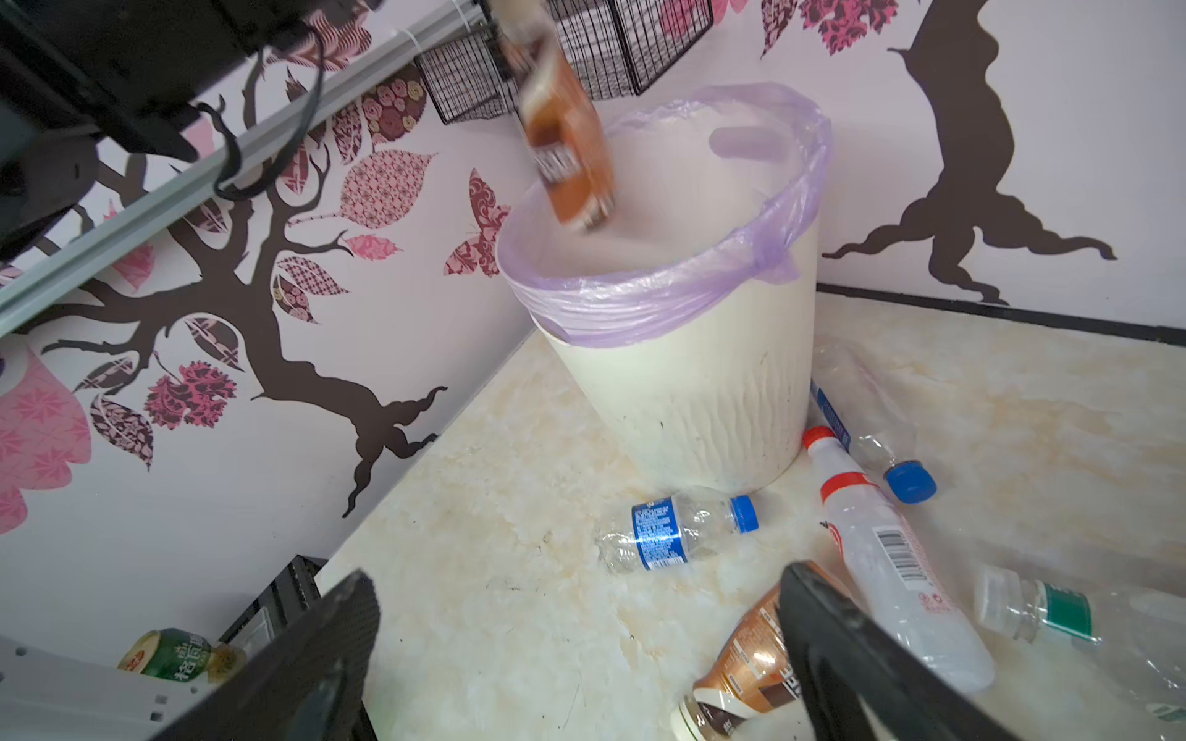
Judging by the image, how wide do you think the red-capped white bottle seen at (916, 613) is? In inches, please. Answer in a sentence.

Edge to edge, the red-capped white bottle seen at (916, 613) spans 2.1 in.

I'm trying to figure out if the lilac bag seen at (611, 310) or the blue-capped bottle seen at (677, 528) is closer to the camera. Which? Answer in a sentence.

Out of the lilac bag seen at (611, 310) and the blue-capped bottle seen at (677, 528), closest to the camera is the lilac bag.

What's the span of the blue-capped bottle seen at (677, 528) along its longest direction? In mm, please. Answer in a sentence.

Along its longest axis, the blue-capped bottle seen at (677, 528) measures 151 mm.

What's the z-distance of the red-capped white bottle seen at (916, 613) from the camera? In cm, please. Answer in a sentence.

Measured from the camera, the red-capped white bottle seen at (916, 613) is 28.2 cm away.

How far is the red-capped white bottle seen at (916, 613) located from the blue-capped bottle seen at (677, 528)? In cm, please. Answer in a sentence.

Between the red-capped white bottle seen at (916, 613) and the blue-capped bottle seen at (677, 528), the distance is 17.3 cm.

